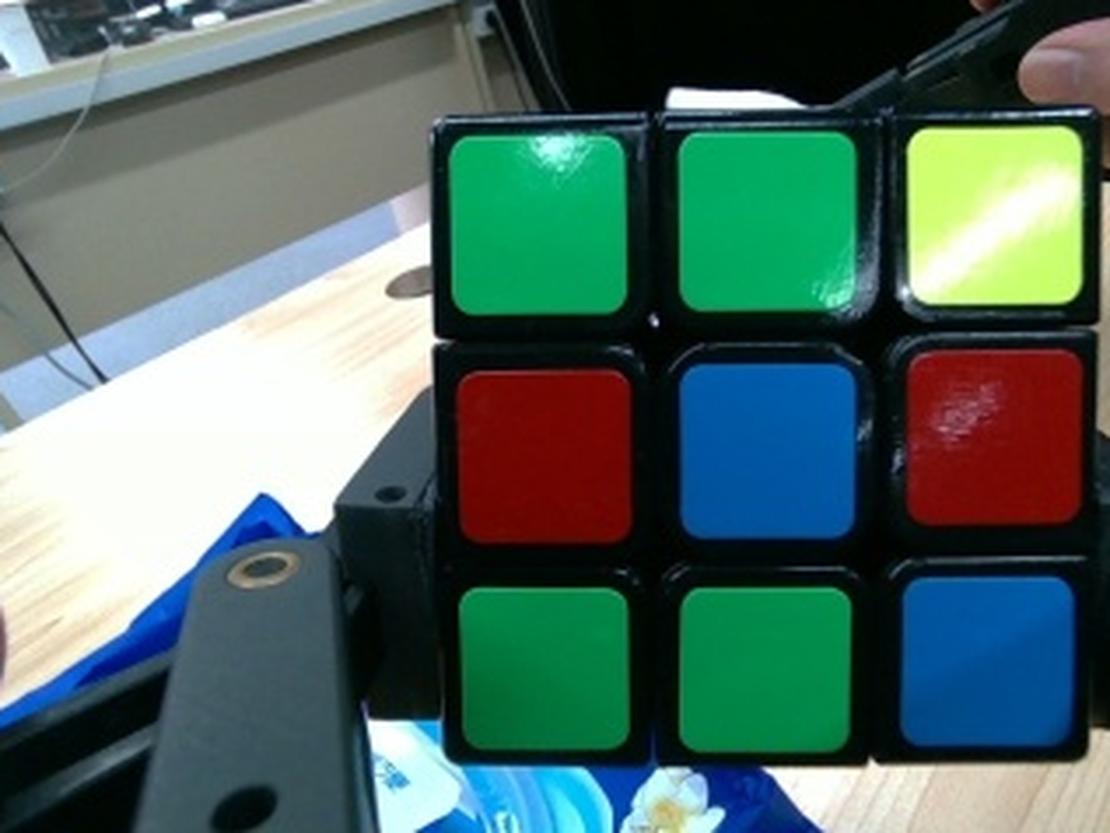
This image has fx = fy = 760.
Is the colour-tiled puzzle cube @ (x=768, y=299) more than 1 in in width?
yes
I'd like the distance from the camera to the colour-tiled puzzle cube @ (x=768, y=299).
0.070 m
